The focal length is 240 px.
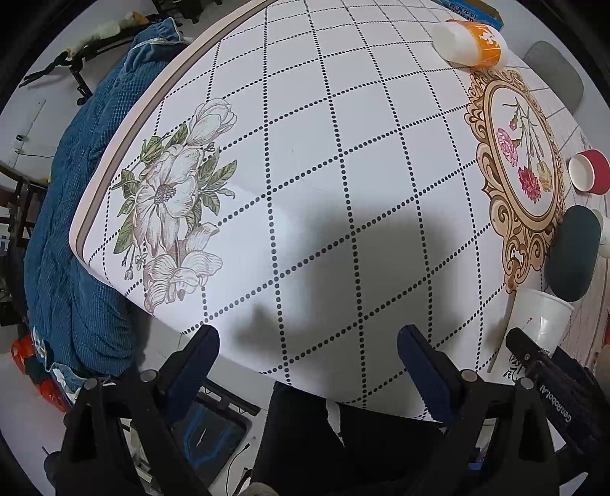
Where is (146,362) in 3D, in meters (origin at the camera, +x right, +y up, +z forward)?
(-0.788, -0.507, 0.865)

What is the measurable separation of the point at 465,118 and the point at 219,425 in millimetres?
1167

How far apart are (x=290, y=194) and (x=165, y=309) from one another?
0.436 ft

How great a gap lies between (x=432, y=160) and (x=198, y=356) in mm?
214

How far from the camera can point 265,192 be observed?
0.539 feet

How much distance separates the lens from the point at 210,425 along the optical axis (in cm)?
75.2

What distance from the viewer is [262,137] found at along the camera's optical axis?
167 millimetres

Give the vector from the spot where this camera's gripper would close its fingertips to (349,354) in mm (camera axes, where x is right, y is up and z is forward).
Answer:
(31, -34, 28)

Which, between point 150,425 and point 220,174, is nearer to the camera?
point 150,425

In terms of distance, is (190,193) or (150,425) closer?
(150,425)

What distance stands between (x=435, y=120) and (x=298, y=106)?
5.06 inches

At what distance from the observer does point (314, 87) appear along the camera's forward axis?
169 mm

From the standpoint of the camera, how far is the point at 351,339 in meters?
0.159

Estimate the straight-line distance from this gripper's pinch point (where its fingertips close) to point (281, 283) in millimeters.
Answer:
40

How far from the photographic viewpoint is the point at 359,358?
0.519ft

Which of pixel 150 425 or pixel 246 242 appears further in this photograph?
pixel 246 242

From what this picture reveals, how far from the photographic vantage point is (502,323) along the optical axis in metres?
0.159

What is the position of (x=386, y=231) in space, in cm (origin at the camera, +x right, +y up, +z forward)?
(5.8, 2.0, 16.3)

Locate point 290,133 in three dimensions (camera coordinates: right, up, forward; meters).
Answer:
(-0.013, 0.099, 0.167)

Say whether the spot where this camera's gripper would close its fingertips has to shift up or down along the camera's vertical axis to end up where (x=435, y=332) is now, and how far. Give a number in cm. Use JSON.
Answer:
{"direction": "down", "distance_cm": 2.3}

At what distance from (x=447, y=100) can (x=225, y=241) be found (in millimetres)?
256

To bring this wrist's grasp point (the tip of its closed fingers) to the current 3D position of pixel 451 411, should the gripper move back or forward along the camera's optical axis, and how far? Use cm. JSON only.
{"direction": "back", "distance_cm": 7.6}

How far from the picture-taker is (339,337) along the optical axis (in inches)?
6.26

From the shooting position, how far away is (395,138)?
0.547 feet

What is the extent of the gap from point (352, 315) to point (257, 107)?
187 millimetres
